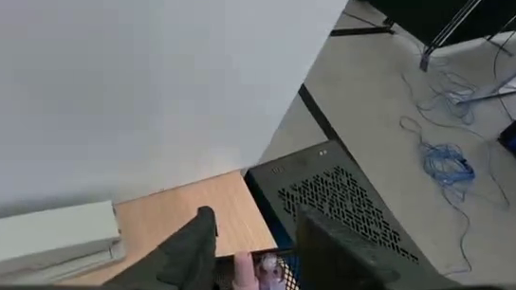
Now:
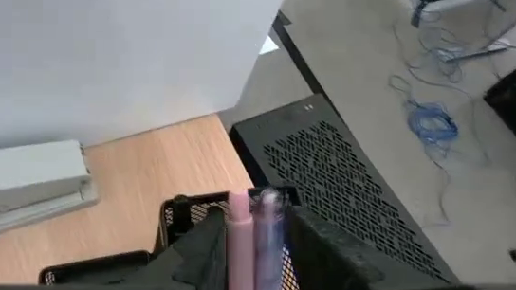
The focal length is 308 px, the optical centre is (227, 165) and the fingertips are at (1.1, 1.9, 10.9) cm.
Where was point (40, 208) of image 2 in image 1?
[70, 266]
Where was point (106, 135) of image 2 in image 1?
[136, 193]
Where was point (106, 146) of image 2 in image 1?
[135, 203]
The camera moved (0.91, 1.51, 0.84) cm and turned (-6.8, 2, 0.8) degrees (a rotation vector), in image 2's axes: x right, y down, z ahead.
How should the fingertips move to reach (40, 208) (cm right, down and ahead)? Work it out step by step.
In image 1: (70, 266)
Lens distortion: small
With the camera's turn undone = (70, 266) rotated by (6.8, -2, -0.8) degrees = (63, 230)
Parallax in x = 63 − 40 = 23 px
Pixels from centre = 63 − 227 = -164 px
Depth = (focal length × move right − pixels from centre × move ahead) / parallax = (308 × 0.91 − (-164) × 0.84) / 23 = (280.28 − (-137.76)) / 23 = 418.04 / 23 = 18.2 cm
Right of the camera ≈ -11.2 cm
Down from the camera ≈ 2.5 cm
Offset = (right, down, depth) − fingertips = (-11.2, 2.5, 18.2) − (1.1, 1.9, 10.9) = (-12.3, 0.6, 7.3) cm
Would closing now pinch that exact spot? no
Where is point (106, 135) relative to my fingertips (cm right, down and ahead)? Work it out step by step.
In image 1: (136, 193)
Lens distortion: small
With the camera's turn undone = (136, 193) rotated by (6.8, -2, -0.8) degrees = (125, 158)
Parallax in y = 158 − 135 = 23 px
Pixels from centre = 158 − 165 = -7 px
Depth = (focal length × move down − pixels from centre × move ahead) / parallax = (308 × 1.51 − (-7) × 0.84) / 23 = (465.08 − (-5.88)) / 23 = 470.96 / 23 = 20.5 cm
Right of the camera = (x − centre x) × depth / focal length = (106 − 227) × 20.5 / 308 = -8.1 cm
Down from the camera = (y − centre y) × depth / focal length = (135 − 165) × 20.5 / 308 = -2.0 cm
Offset = (right, down, depth) − fingertips = (-8.1, -2.0, 20.5) − (1.1, 1.9, 10.9) = (-9.2, -3.9, 9.6) cm
Would closing now pinch that exact spot? no
